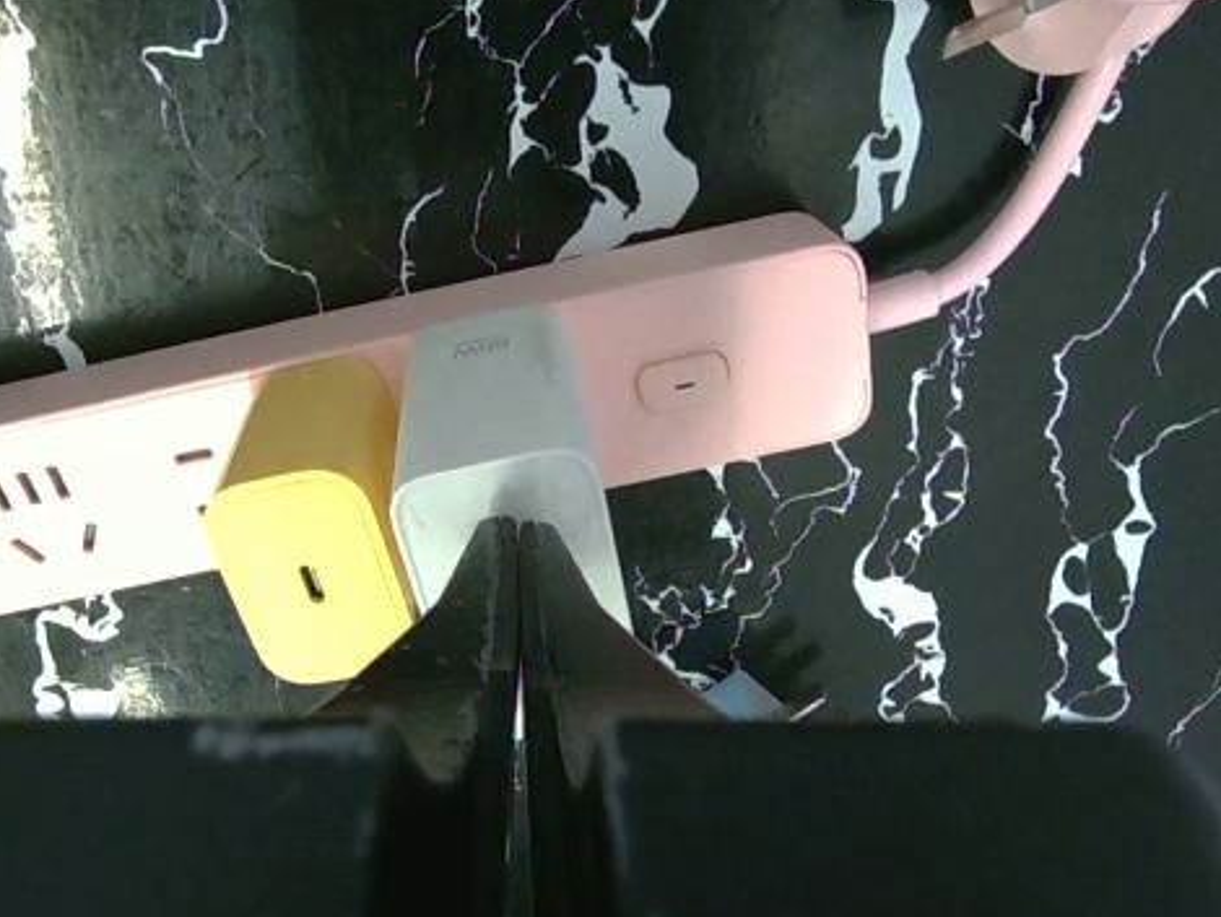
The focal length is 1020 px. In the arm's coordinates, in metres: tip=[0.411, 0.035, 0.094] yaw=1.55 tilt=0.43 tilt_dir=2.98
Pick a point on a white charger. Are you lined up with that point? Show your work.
White charger: at (494, 427)
Going straight down, the gripper lands at: (497, 332)
Error right in the image ≈ -0.003 m
Error up in the image ≈ 0.013 m (measured in the arm's xy plane; from this camera angle, the point appears below the landing spot)
Image right, in the arm's axes = (cos(yaw), sin(yaw)) = (cos(1.55), sin(1.55)) = (0.021, 1.000)
Image up, in the arm's axes = (-sin(yaw), cos(yaw)) = (-1.000, 0.021)
Move = error right × image right + error up × image up = -0.003 × (0.021, 1.000) + 0.013 × (-1.000, 0.021) = (-0.013, -0.003) m
Target = tip + move = (0.411, 0.035) + (-0.013, -0.003) = (0.398, 0.032) m
Length of the move = √((-0.013)² + (-0.003)²) = 0.013 m
Lined up (within 0.02 m)? 0.013 < 0.02, so yes
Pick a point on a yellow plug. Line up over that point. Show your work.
Yellow plug: at (297, 515)
Going straight down, the gripper lands at: (497, 332)
Error right in the image ≈ -0.034 m
Error up in the image ≈ -0.003 m
Image right, in the arm's axes = (cos(yaw), sin(yaw)) = (cos(1.55), sin(1.55)) = (0.021, 1.000)
Image up, in the arm's axes = (-sin(yaw), cos(yaw)) = (-1.000, 0.021)
Move = error right × image right + error up × image up = -0.034 × (0.021, 1.000) + (-0.003) × (-1.000, 0.021) = (0.002, -0.034) m
Target = tip + move = (0.411, 0.035) + (0.002, -0.034) = (0.413, 0.001) m
Length of the move = √(0.002² + (-0.034)²) = 0.034 m
Lined up already (within 0.02 m)? 0.034 ≥ 0.02, so no
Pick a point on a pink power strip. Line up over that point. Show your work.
Pink power strip: at (55, 489)
Going straight down, the gripper lands at: (497, 332)
Error right in the image ≈ -0.092 m
Error up in the image ≈ -0.021 m
Image right, in the arm's axes = (cos(yaw), sin(yaw)) = (cos(1.55), sin(1.55)) = (0.021, 1.000)
Image up, in the arm's axes = (-sin(yaw), cos(yaw)) = (-1.000, 0.021)
Move = error right × image right + error up × image up = -0.092 × (0.021, 1.000) + (-0.021) × (-1.000, 0.021) = (0.019, -0.092) m
Target = tip + move = (0.411, 0.035) + (0.019, -0.092) = (0.430, -0.057) m
Length of the move = √(0.019² + (-0.092)²) = 0.094 m
Lined up already (within 0.02 m)? 0.094 ≥ 0.02, so no
